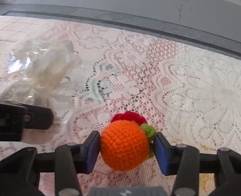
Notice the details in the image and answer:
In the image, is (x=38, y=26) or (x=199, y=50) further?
(x=38, y=26)

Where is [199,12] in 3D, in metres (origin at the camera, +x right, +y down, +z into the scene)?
(0.593, -0.639, 1.305)

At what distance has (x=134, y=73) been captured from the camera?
31.1cm

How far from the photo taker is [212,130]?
230mm

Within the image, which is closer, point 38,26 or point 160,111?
point 160,111

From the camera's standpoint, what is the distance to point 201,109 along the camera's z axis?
255 mm

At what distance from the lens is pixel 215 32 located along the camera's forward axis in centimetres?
135.6

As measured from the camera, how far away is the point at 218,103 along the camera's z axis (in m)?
0.263

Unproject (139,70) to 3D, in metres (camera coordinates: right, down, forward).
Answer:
(0.030, -0.043, 0.314)

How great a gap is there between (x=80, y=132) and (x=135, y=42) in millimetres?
228

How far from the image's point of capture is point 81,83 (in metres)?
0.293

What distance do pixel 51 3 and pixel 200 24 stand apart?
1397 millimetres

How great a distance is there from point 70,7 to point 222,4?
4.307ft

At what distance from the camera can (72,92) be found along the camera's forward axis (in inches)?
11.04

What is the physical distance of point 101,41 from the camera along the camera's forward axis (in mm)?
387

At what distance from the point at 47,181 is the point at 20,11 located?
198.3 cm

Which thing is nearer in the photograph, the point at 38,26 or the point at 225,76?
the point at 225,76
